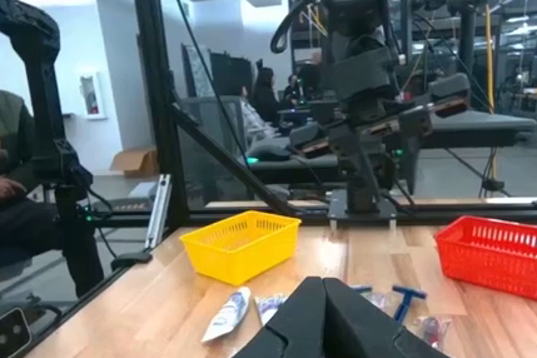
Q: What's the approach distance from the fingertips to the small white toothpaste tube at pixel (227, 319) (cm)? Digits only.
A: 27.7
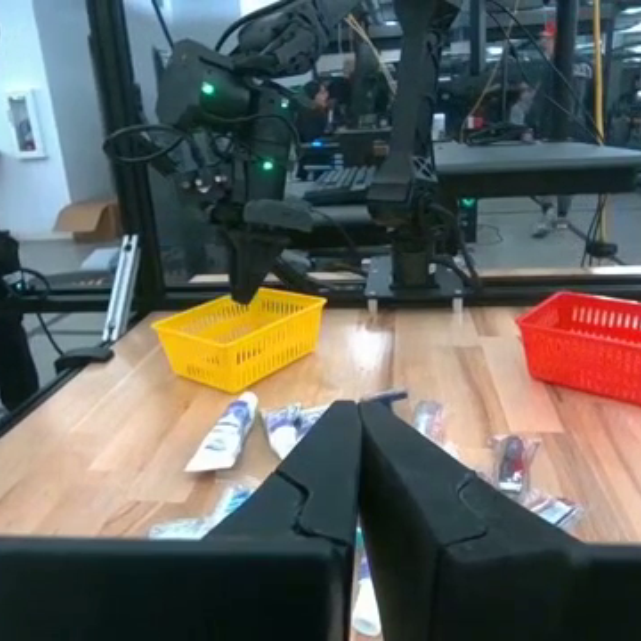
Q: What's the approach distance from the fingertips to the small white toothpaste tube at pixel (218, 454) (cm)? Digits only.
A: 26.6
